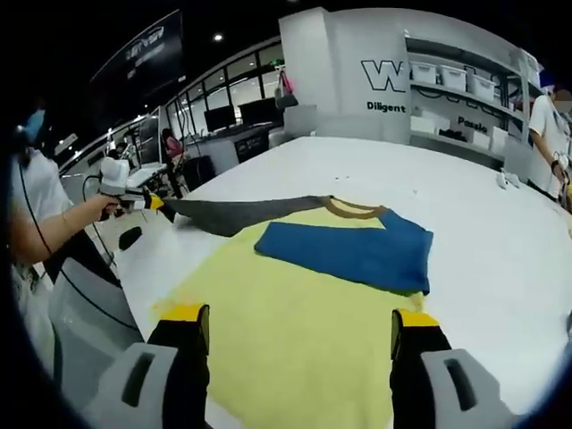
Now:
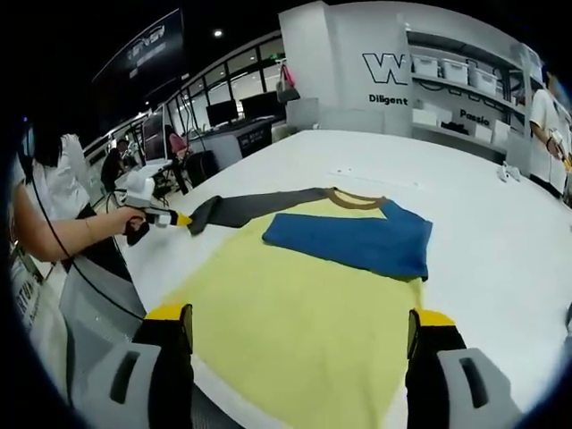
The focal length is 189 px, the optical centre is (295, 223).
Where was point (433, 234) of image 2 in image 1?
[433, 245]
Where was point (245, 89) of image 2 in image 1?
[243, 95]
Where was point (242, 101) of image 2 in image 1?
[240, 107]
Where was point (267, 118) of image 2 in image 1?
[265, 124]
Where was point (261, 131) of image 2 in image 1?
[258, 138]
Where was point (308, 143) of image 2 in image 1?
[305, 150]
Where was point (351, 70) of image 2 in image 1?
[350, 77]
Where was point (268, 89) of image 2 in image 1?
[266, 96]
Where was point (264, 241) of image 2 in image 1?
[256, 251]
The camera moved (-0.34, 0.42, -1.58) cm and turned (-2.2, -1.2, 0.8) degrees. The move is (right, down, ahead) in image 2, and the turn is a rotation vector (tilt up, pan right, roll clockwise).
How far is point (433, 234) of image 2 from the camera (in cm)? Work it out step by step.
Match in image 1: (433, 245)
Lens distortion: too large to triangulate
Depth: about 28.9 cm
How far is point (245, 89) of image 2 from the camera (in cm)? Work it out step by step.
Match in image 1: (243, 95)
Lens distortion: too large to triangulate
Depth: about 332.5 cm
